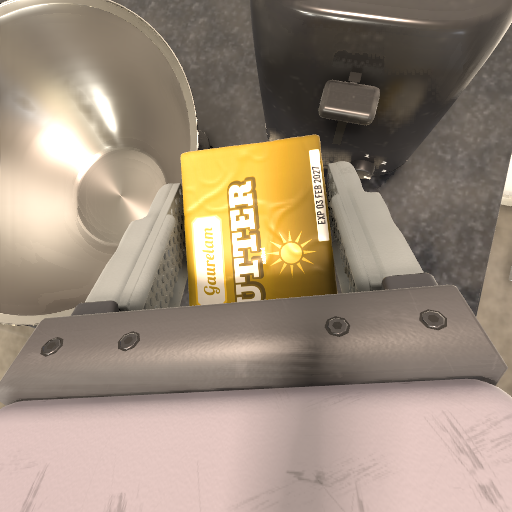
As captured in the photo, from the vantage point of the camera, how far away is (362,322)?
6.1 centimetres

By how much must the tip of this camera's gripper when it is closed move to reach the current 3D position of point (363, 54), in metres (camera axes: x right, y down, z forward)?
(0.061, -0.088, 0.029)

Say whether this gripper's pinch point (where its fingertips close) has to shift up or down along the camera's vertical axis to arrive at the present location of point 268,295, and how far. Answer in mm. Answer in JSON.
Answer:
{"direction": "down", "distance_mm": 43}

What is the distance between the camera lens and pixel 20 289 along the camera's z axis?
279 mm

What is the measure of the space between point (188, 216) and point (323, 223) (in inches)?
2.24

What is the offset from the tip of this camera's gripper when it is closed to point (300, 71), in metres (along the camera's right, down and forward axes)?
(0.029, -0.093, 0.053)

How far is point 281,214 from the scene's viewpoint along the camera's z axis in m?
0.130

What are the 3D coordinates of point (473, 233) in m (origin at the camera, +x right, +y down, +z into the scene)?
(0.225, -0.023, 0.325)

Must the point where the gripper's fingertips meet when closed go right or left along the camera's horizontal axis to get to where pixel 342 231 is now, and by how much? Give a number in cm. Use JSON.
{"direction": "right", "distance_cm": 2.8}

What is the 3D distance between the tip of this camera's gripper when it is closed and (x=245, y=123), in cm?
25.2

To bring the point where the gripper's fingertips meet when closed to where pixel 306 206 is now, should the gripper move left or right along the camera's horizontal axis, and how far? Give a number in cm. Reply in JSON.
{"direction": "right", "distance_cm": 2.0}

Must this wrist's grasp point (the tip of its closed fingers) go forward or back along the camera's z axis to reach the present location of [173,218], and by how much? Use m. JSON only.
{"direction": "back", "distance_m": 0.026}

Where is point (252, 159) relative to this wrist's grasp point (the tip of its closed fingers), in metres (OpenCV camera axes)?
(-0.002, -0.014, -0.018)

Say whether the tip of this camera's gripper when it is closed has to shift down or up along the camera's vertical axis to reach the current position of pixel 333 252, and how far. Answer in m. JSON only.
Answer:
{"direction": "down", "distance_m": 0.026}

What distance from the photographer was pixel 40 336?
7.1cm

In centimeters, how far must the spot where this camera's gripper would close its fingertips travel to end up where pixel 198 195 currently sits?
3.0

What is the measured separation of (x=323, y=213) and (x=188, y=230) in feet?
0.187

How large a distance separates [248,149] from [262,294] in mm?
62

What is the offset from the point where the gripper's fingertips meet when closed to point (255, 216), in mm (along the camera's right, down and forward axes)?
(-1, 11, -20)

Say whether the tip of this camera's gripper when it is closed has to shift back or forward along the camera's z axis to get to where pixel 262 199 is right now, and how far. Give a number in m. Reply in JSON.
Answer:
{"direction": "back", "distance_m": 0.020}
